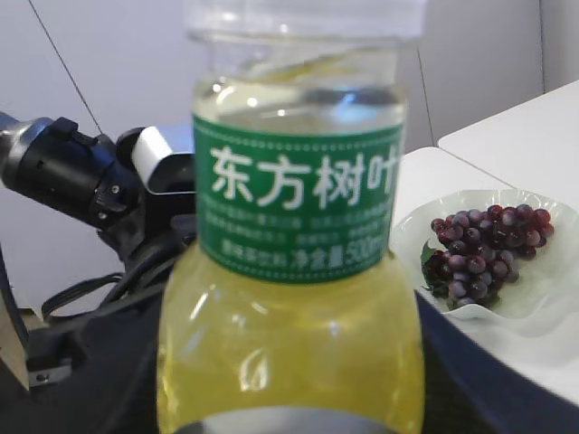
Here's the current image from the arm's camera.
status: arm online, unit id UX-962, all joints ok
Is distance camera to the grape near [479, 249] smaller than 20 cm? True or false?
false
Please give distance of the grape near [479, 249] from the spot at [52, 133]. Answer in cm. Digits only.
43.5
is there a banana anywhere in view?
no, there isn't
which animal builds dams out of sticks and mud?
a beaver
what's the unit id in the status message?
the unit id is UX-962.
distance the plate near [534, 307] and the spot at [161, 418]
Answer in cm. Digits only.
47.0
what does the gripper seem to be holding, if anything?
a bottle of yellowish drink with a green label
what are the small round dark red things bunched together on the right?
a bunch of grapes
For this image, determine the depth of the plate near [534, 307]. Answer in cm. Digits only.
45.8
